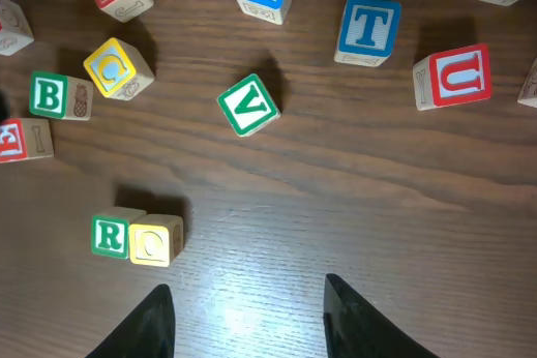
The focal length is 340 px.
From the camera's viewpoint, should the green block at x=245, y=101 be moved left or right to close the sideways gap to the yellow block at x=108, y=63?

left

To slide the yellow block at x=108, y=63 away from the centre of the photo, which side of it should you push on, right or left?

right

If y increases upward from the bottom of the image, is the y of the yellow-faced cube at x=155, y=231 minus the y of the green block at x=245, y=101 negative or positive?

negative

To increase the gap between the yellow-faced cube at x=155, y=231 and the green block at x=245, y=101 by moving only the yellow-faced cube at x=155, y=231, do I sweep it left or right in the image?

left

